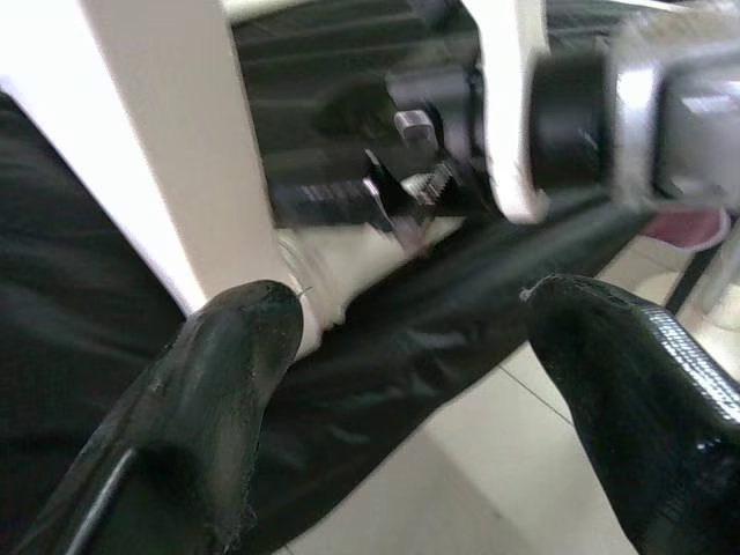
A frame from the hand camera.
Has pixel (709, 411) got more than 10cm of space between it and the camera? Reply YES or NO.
NO
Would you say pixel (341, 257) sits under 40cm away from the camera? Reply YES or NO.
YES
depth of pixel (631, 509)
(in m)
The estimated depth of pixel (631, 509) from the camera is 0.066m.
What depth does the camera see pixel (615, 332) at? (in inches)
Relative to the camera, pixel (615, 332) sits at a depth of 2.8in.
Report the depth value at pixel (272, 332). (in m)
From the viewpoint of this photo, pixel (272, 332) is 0.084m away.
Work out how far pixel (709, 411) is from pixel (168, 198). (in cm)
In the real scene, pixel (709, 411) and pixel (168, 198) are separated by 14.2cm, point to point.
